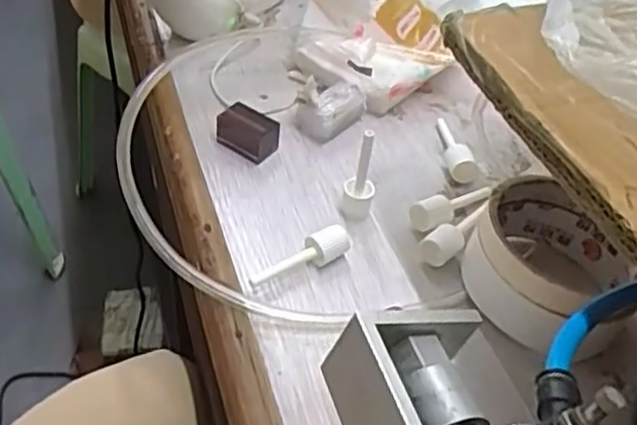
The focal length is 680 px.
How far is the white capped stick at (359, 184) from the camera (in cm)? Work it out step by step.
Edges: (366, 129), (354, 221)
Actual size ≈ 5.6 cm
Size in the image = √((366 - 354)² + (221 - 129)²) = 93 px
Distance from the camera = focal length × actual size / size in the image = 680 × 5.6 / 93 = 40.9 cm
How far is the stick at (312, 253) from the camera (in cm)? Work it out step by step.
Edges: (252, 288), (348, 233)
Actual size ≈ 6.4 cm
Size in the image = √((348 - 252)² + (288 - 233)²) = 111 px
Distance from the camera = focal length × actual size / size in the image = 680 × 6.4 / 111 = 39.2 cm
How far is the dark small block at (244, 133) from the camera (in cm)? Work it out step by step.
Edges: (217, 115), (277, 149)
Actual size ≈ 4.8 cm
Size in the image = √((277 - 217)² + (149 - 115)²) = 69 px
Distance from the camera = focal length × actual size / size in the image = 680 × 4.8 / 69 = 47.3 cm
